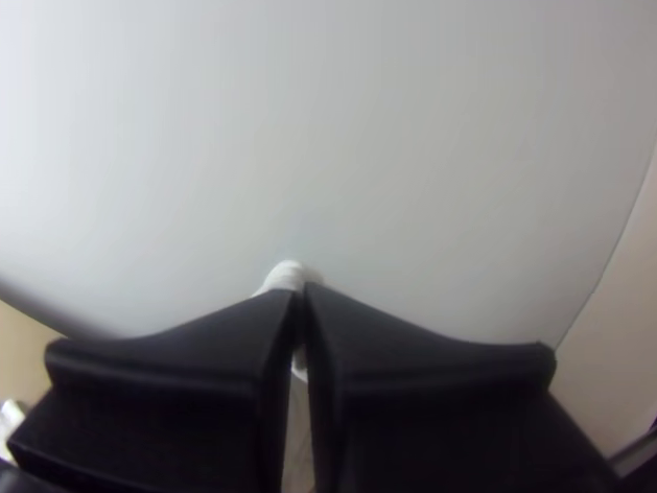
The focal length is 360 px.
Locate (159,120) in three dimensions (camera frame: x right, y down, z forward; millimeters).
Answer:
(-256, -186, 475)

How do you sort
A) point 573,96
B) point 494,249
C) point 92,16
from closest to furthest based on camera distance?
point 92,16 < point 573,96 < point 494,249

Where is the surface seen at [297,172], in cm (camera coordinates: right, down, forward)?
(-4.5, -10.7, 51.5)

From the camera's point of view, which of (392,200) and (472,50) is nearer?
(472,50)

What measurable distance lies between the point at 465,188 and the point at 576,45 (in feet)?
1.029

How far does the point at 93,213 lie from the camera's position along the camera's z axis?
1.819 ft

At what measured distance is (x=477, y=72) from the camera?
1.439ft

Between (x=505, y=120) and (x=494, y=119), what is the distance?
1.9 cm

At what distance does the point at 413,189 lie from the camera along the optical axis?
1.724 ft

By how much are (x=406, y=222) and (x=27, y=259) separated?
2.699 ft

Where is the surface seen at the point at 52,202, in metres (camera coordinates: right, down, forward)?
(-0.536, -0.069, 0.546)

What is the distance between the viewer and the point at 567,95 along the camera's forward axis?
17.57 inches

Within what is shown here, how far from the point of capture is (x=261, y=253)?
22.88 inches

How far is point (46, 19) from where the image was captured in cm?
37.8

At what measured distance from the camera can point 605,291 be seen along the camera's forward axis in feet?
2.085

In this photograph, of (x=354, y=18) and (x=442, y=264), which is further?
(x=442, y=264)

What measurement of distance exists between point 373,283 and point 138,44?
21.32 inches

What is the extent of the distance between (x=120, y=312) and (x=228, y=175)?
41.1 centimetres

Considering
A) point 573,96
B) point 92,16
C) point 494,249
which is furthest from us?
point 494,249

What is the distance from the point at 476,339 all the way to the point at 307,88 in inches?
22.66

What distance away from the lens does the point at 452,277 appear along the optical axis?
603 millimetres

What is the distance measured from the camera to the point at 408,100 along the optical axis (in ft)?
1.516
